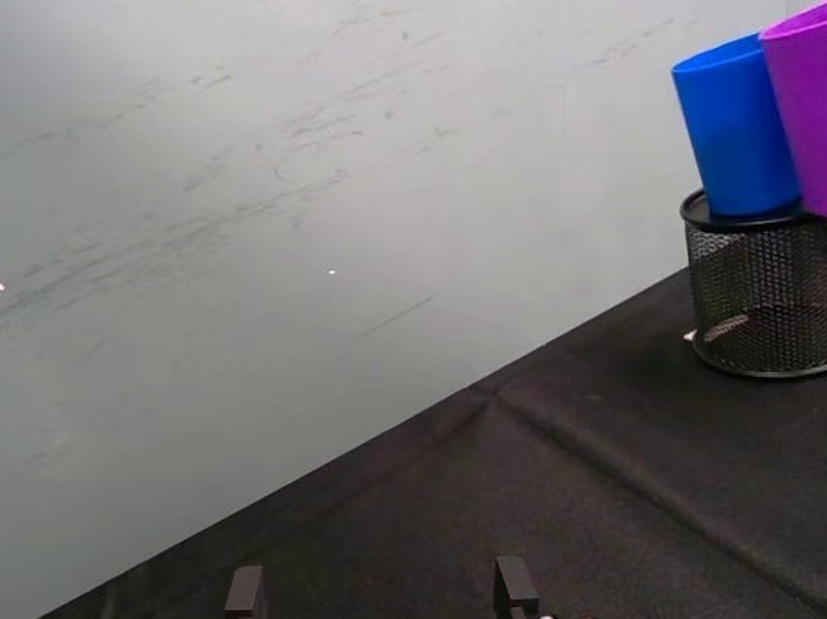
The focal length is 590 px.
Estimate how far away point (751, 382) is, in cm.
34.0
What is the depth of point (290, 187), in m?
0.65
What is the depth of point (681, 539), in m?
0.27
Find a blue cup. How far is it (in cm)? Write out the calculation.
Pixel: (735, 126)
Edge pixels: (713, 49), (759, 213)
Size in pixels = √((759 - 713)² + (213 - 49)²) = 170 px
True size ≈ 9.1 cm
Depth = focal length × true size / size in pixels = 590 × 9.1 / 170 = 31.6 cm
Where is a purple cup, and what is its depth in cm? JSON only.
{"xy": [797, 45], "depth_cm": 25.9}
